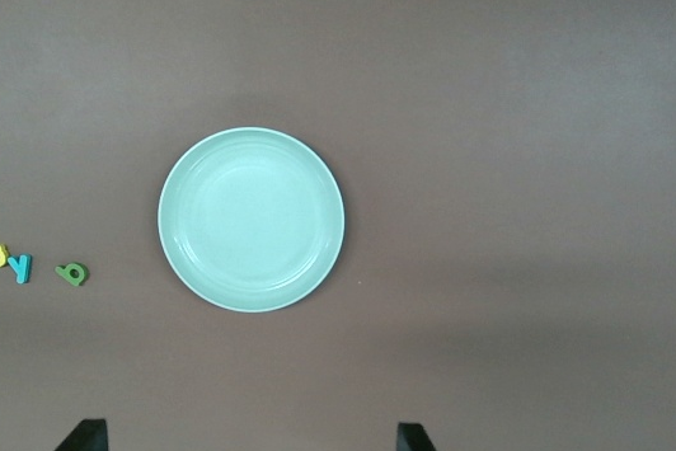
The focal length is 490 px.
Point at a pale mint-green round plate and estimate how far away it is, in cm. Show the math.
Pixel: (250, 205)
Opposite edges: (158, 219), (343, 219)
Apparent span = 343 - 158 = 185 px
Physical span ≈ 19.7 cm
Distance = focal length * physical span / apparent span = 490 * 19.7 / 185 = 52.2 cm
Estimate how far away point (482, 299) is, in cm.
55.5
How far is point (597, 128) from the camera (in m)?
0.512
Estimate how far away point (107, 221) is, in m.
0.554
